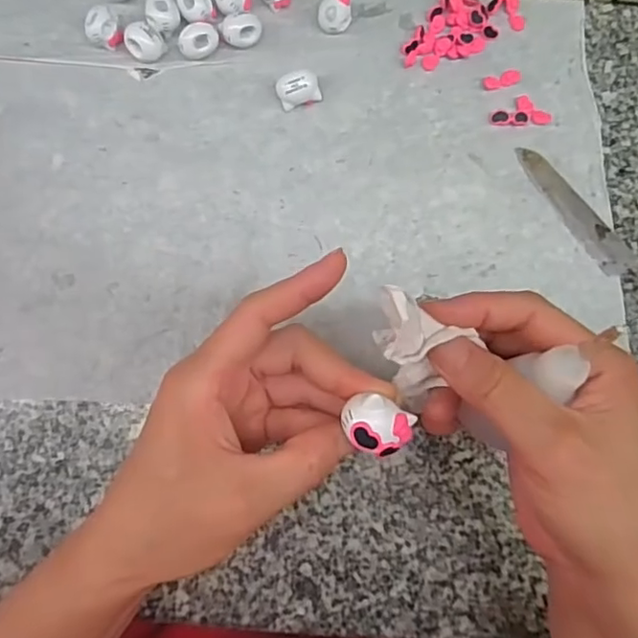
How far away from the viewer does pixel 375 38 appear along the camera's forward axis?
36.4 centimetres

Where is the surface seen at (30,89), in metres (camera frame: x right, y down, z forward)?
(-0.187, -0.150, 0.354)

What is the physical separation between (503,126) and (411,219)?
0.290 feet

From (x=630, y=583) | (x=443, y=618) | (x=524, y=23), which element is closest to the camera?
(x=630, y=583)

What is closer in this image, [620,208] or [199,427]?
[199,427]

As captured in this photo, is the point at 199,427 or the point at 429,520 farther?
the point at 429,520

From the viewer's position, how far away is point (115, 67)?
35.8cm

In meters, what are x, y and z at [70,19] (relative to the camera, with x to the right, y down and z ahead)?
(-0.171, -0.206, 0.368)

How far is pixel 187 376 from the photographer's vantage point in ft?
0.74

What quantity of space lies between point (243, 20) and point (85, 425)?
26.1 centimetres

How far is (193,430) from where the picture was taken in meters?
0.22

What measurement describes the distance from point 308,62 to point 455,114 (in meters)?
0.10

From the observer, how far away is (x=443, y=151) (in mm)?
358

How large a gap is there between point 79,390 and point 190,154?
0.15 metres

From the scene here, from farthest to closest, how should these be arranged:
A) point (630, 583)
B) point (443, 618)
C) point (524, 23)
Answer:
point (524, 23) > point (443, 618) > point (630, 583)

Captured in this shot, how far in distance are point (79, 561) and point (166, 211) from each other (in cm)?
19.3

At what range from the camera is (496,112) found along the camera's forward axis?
36.0 centimetres

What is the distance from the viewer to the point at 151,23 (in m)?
0.35

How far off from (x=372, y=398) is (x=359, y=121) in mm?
203

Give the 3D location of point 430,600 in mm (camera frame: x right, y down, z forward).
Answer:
(56, 140, 328)

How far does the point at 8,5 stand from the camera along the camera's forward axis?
366 millimetres

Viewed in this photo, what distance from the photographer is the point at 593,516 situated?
0.21 meters
